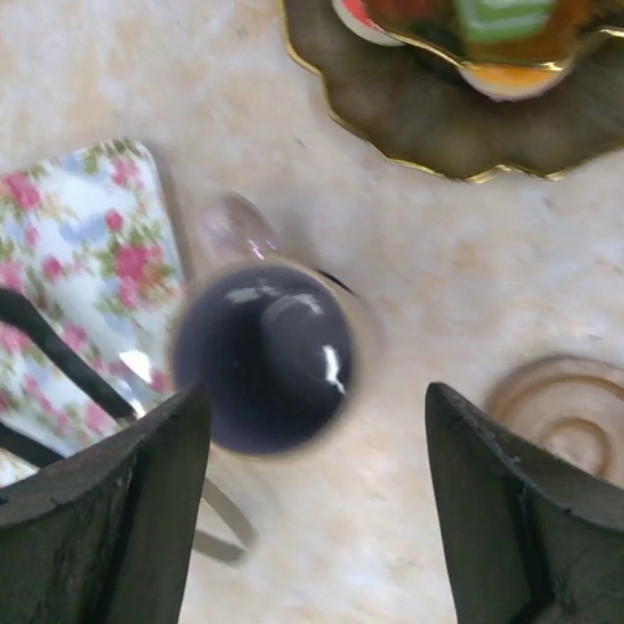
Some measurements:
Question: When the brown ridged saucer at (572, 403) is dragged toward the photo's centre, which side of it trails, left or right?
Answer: right

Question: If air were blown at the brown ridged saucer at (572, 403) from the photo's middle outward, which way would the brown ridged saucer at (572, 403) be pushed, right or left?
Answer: right

